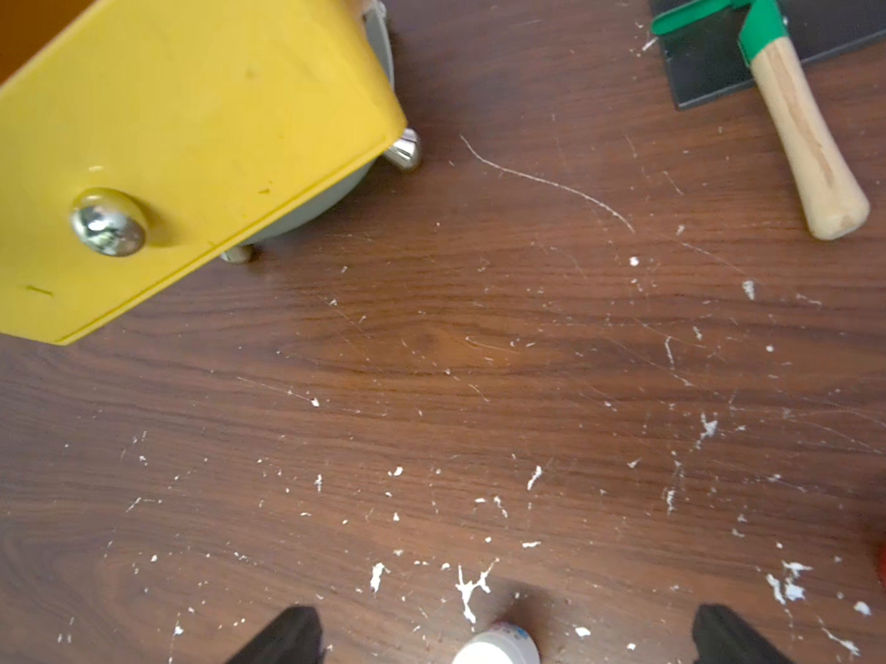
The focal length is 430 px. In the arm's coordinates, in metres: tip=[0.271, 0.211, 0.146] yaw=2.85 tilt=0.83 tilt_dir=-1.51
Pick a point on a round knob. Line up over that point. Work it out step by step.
Round knob: pixel (106, 217)
Spot straight below the gripper: (581, 579)
Error right in the image: about -0.140 m
Error up in the image: about 0.122 m
Image right, in the arm's axes = (cos(yaw), sin(yaw)) = (cos(2.85), sin(2.85)) = (-0.958, 0.287)
Image up, in the arm's axes = (-sin(yaw), cos(yaw)) = (-0.287, -0.958)
Move = error right * image right + error up * image up = -0.140 * (-0.958, 0.287) + 0.122 * (-0.287, -0.958) = (0.099, -0.157) m
Target = tip + move = (0.271, 0.211) + (0.099, -0.157) = (0.370, 0.054) m
Distance to move = sqrt(0.099^2 + (-0.157)^2) = 0.186 m
Lined up already (within 0.02 m)? 0.186 >= 0.02, so no
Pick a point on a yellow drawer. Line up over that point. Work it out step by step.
Yellow drawer: pixel (213, 108)
Spot straight below the gripper: (581, 579)
Error right in the image: about -0.090 m
Error up in the image: about 0.147 m
Image right, in the arm's axes = (cos(yaw), sin(yaw)) = (cos(2.85), sin(2.85)) = (-0.958, 0.287)
Image up, in the arm's axes = (-sin(yaw), cos(yaw)) = (-0.287, -0.958)
Move = error right * image right + error up * image up = -0.090 * (-0.958, 0.287) + 0.147 * (-0.287, -0.958) = (0.044, -0.167) m
Target = tip + move = (0.271, 0.211) + (0.044, -0.167) = (0.315, 0.044) m
Distance to move = sqrt(0.044^2 + (-0.167)^2) = 0.173 m
Lined up already (within 0.02 m)? 0.173 >= 0.02, so no
